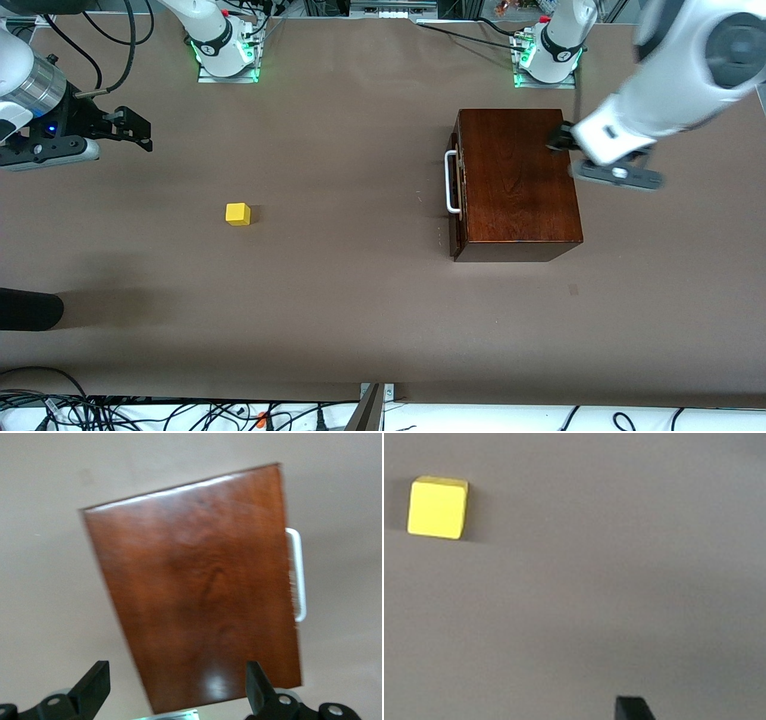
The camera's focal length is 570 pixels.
I need the actual distance from pixel (521, 441) to the block at (437, 507), not the on-screen one.

4.3 in

what is distance between pixel (659, 620) and pixel (747, 445)

7.8 in

I wonder if the block at (437, 507) is further away from the camera than pixel (577, 700). True or false?

false

How far away does pixel (512, 464) sit from the point where this was shot?

21.9 in

Tell me the distance from the camera to pixel (659, 620).

24.5 in

